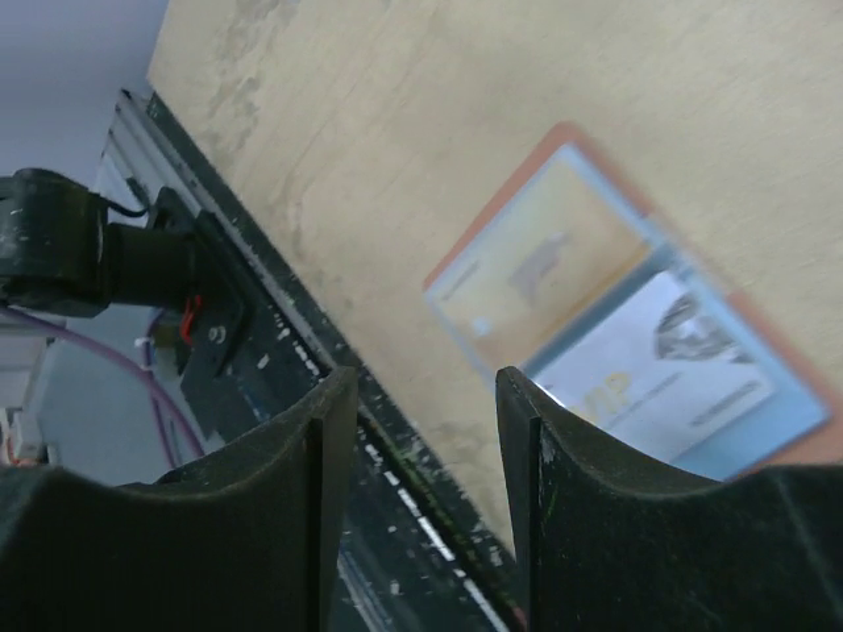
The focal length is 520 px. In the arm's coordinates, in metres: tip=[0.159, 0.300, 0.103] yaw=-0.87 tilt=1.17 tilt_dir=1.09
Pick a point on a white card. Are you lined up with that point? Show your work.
White card: pixel (659, 362)
Where the gripper would land if it went straight down: (559, 381)
Offset right in the image ≈ 0.039 m
Offset up in the image ≈ 0.006 m
Image right, in the arm's axes = (cos(yaw), sin(yaw)) = (cos(-0.87), sin(-0.87)) = (0.645, -0.764)
Image up, in the arm's axes = (-sin(yaw), cos(yaw)) = (0.764, 0.645)
Move = offset right × image right + offset up × image up = 0.039 × (0.645, -0.764) + 0.006 × (0.764, 0.645) = (0.030, -0.026) m
Target = tip + move = (0.159, 0.300) + (0.030, -0.026) = (0.189, 0.274) m
Length of the move = √(0.030² + (-0.026)²) = 0.040 m
Lined up (within 0.02 m)? 0.040 ≥ 0.02, so no
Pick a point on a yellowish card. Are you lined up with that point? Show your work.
Yellowish card: pixel (534, 270)
Where the gripper would land if it went straight down: (559, 381)
Offset right in the image ≈ -0.013 m
Offset up in the image ≈ 0.049 m
Image right, in the arm's axes = (cos(yaw), sin(yaw)) = (cos(-0.87), sin(-0.87)) = (0.645, -0.764)
Image up, in the arm's axes = (-sin(yaw), cos(yaw)) = (0.764, 0.645)
Move = offset right × image right + offset up × image up = -0.013 × (0.645, -0.764) + 0.049 × (0.764, 0.645) = (0.029, 0.042) m
Target = tip + move = (0.159, 0.300) + (0.029, 0.042) = (0.188, 0.342) m
Length of the move = √(0.029² + 0.042²) = 0.051 m
Lined up (within 0.02 m)? 0.051 ≥ 0.02, so no
